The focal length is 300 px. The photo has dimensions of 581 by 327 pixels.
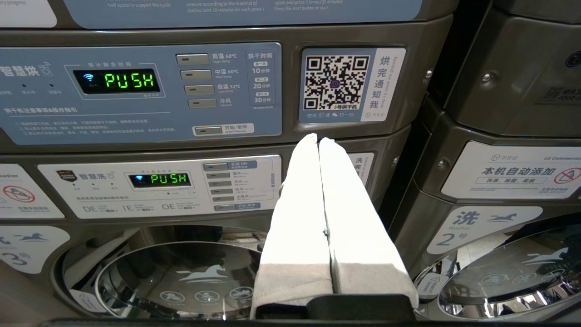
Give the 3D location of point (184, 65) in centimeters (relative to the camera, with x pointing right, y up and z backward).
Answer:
(-9.3, 8.9, -25.9)

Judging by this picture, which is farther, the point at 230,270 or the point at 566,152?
the point at 230,270

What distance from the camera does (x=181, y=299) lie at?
2.141 ft

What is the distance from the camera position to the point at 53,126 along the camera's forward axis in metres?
0.29

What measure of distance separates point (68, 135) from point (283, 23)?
244mm

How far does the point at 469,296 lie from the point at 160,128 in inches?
32.09

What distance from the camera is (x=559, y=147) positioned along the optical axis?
0.37 m

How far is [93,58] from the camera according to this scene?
248mm

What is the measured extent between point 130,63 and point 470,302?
90.6cm

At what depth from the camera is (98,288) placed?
57.6 centimetres

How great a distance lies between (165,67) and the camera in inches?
10.20

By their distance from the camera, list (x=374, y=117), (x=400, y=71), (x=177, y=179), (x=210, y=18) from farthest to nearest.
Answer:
(x=177, y=179) → (x=374, y=117) → (x=400, y=71) → (x=210, y=18)

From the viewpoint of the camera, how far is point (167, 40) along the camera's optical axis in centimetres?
24.4

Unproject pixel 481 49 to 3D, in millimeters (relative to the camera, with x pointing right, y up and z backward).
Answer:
(204, 126, -317)

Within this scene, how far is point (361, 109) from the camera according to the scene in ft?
1.05

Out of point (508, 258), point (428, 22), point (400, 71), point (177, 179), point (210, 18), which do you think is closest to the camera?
point (210, 18)

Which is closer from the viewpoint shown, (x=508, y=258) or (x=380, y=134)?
(x=380, y=134)

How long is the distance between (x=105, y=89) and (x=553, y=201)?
61.0 centimetres

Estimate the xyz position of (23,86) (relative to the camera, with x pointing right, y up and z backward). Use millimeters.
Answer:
(-237, 71, -262)

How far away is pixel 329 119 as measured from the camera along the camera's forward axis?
325mm

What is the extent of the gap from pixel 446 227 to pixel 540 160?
6.60 inches

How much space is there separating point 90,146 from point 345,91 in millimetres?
274
